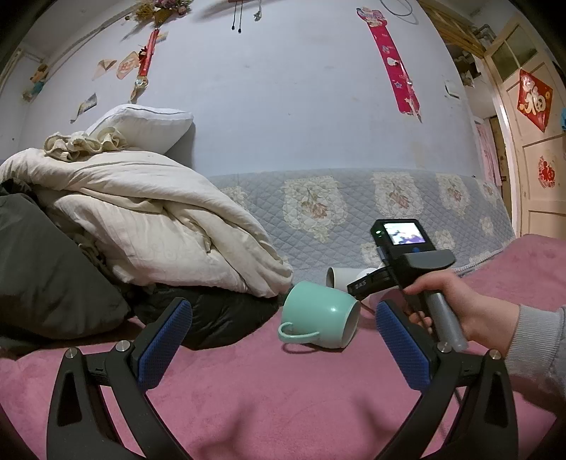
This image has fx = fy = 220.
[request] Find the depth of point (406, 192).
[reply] 62.2 centimetres.
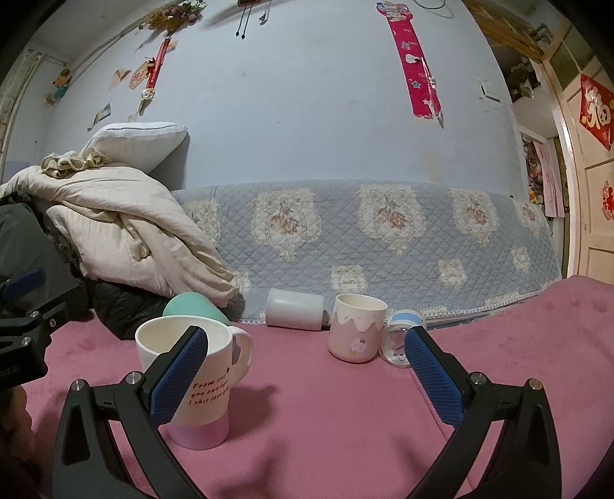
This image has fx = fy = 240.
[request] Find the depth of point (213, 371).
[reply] 13.7 centimetres.
